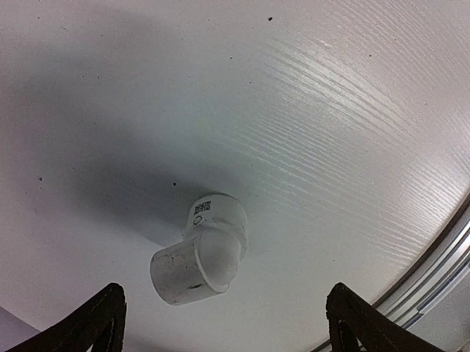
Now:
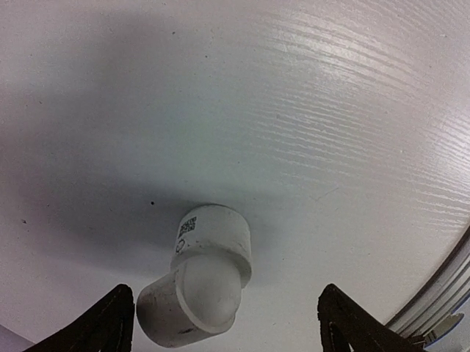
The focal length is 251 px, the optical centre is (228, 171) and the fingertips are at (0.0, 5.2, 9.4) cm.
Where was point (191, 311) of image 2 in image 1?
[203, 270]
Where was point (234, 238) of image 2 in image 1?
[240, 222]
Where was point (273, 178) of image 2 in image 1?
[274, 183]
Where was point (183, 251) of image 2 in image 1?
[200, 224]
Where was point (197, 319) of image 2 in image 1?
[207, 277]
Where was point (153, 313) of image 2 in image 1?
[168, 270]
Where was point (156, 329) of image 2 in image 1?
[167, 285]
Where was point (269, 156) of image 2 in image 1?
[275, 166]
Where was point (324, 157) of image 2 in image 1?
[315, 175]
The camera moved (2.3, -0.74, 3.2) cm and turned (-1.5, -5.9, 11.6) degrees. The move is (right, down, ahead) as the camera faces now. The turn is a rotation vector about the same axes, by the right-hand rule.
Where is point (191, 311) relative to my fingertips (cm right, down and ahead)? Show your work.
In image 1: (203, 270)
Lens distortion: too large to triangulate
Estimated depth ≈ 8.1 cm
Right of the camera ≈ -1.4 cm
Down from the camera ≈ 5.1 cm
Offset = (right, down, depth) − fingertips = (-1.4, 5.1, 8.1) − (0.0, 5.2, 9.4) = (-1.4, -0.1, -1.3) cm
If I closed now, would that point be between the fingertips? yes
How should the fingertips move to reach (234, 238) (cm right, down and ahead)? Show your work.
In image 1: (240, 222)
Lens distortion: small
Corrected for the turn = (240, 222) rotated by (1.5, 5.9, -11.6) degrees = (275, 210)
Parallax in x = 275 − 234 = 41 px
Pixels from centre = 275 − 228 = 47 px
Depth = (focal length × move right − pixels from centre × move ahead) ÷ parallax = (251 × 2.3 − 47 × 3.2) ÷ 41 = (577.3 − 150.4) ÷ 41 = 426.9 ÷ 41 = 10.4 cm
Right of the camera = (x − centre x) × depth ÷ focal length = (234 − 228) × 10.4 ÷ 251 = 0.2 cm
Down from the camera = (y − centre y) × depth ÷ focal length = (238 − 171) × 10.4 ÷ 251 = 2.8 cm
Offset = (right, down, depth) − fingertips = (0.2, 2.8, 10.4) − (0.0, 5.2, 9.4) = (0.2, -2.4, 1.0) cm
If I closed now, would that point be between the fingertips? no
